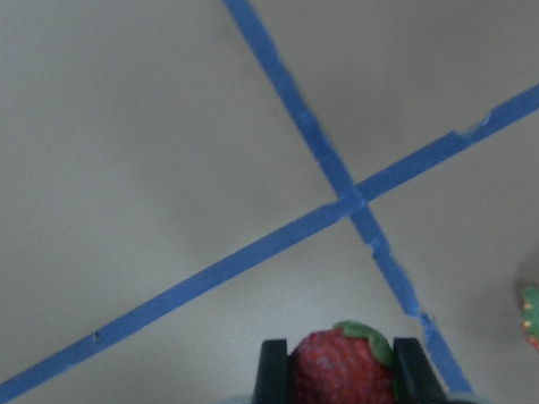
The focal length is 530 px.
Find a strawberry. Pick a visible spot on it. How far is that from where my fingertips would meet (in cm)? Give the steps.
Where the fingertips would meet: pixel (340, 372), depth ≈ 16.0 cm
Strawberry: pixel (339, 367), depth ≈ 13.5 cm
Forward = object depth − fingertip depth = 13.5 − 16.0 = -2.5 cm
Right of the fingertips ≈ -0.2 cm
Down from the fingertips ≈ -1.1 cm
Straight-line distance = √(forward² + right² + down²) = √((-2.5)² + (-0.2)² + (-1.1)²) = 2.7 cm
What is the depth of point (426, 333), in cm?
24.3
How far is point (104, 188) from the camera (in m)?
0.235
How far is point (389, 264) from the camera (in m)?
0.237
